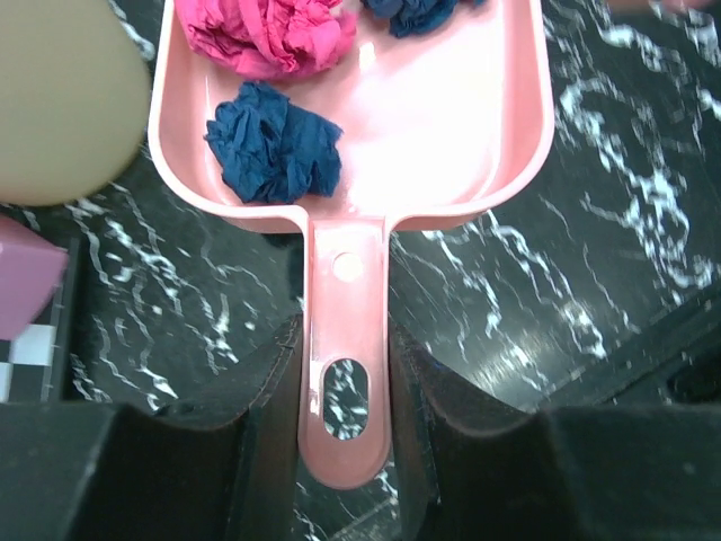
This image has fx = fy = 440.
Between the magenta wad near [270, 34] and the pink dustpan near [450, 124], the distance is 0.074 m.
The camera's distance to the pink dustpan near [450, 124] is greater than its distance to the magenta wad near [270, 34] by 0.023 m.
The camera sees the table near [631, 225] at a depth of 0.398 m.
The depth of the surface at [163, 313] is 0.412 m.
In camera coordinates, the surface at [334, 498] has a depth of 0.384 m.
